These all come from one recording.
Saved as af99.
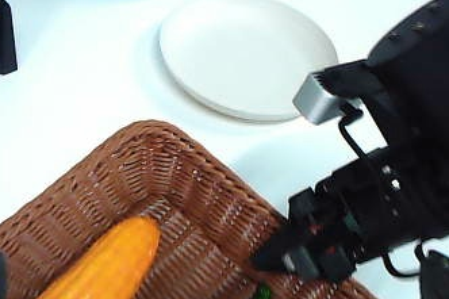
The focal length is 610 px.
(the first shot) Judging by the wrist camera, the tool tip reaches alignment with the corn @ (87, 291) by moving down.
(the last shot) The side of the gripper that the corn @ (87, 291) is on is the left.
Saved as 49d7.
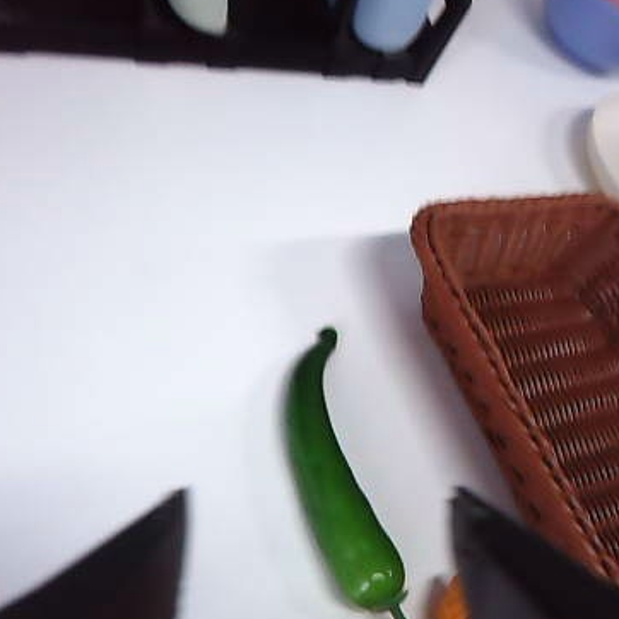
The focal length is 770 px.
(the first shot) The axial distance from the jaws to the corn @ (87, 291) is 9 inches.
